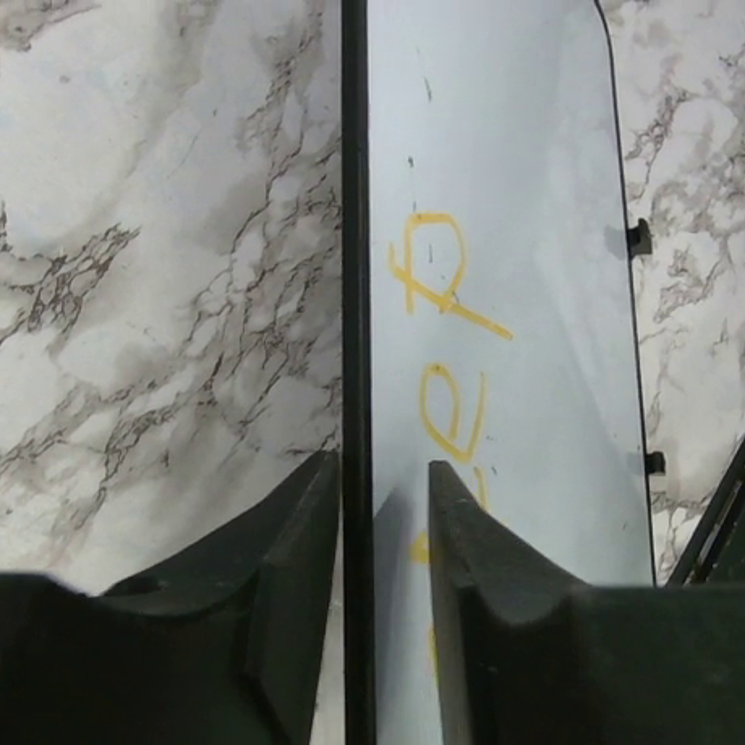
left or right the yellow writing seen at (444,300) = right
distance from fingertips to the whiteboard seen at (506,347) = 92 millimetres
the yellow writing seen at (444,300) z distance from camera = 188 millimetres
